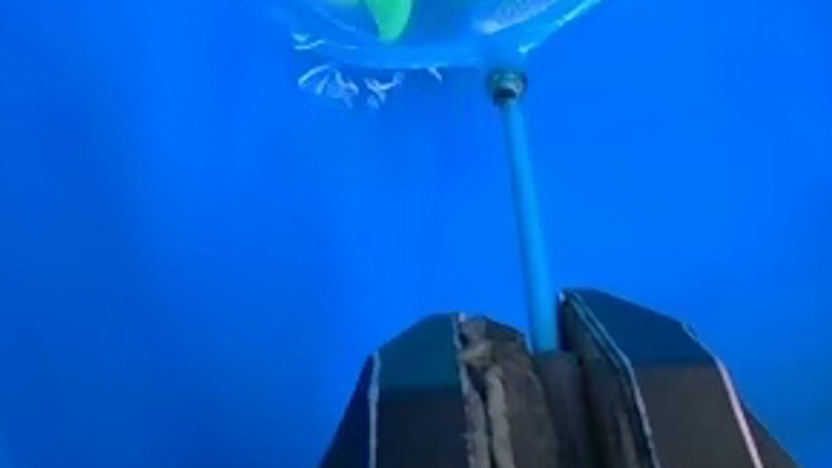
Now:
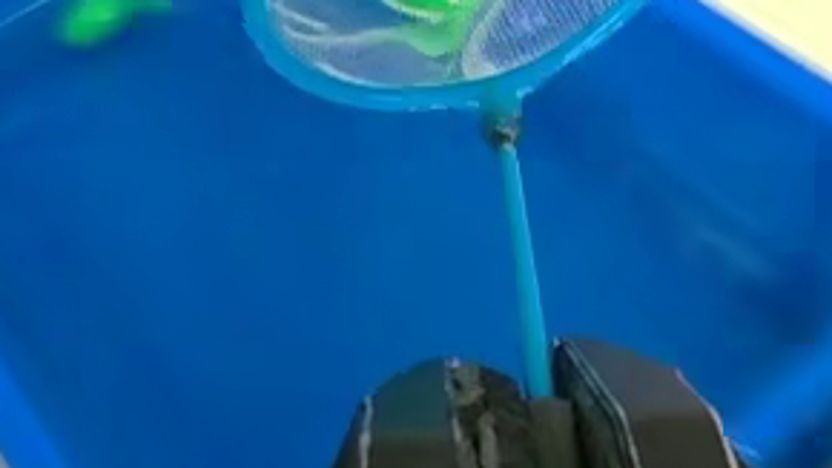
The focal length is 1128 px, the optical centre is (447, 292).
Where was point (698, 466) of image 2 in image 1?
on the gripper
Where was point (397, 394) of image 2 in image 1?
on the gripper
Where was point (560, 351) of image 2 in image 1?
on the gripper
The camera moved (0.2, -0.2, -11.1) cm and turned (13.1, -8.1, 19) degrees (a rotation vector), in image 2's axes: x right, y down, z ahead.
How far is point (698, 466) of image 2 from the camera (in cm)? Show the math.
Same point in image 1: it moves with the camera, so can't triangulate
Depth ≈ 6.9 cm
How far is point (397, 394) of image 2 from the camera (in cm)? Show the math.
Same point in image 1: it moves with the camera, so can't triangulate
Depth ≈ 7.9 cm
